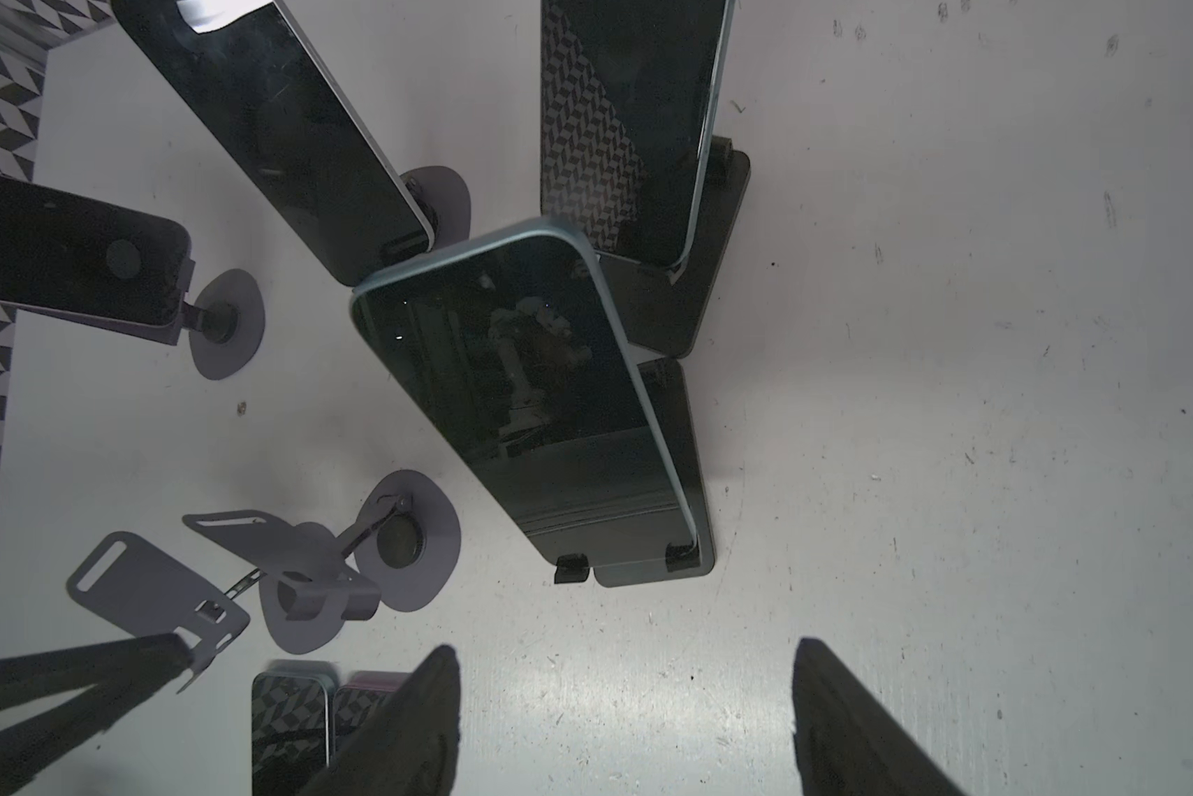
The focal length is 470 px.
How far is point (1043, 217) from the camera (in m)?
0.231
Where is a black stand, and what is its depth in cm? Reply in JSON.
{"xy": [659, 298], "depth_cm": 27.3}
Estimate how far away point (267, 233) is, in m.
0.380
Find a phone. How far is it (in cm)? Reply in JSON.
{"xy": [487, 322], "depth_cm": 13.2}
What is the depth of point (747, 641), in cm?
24.6
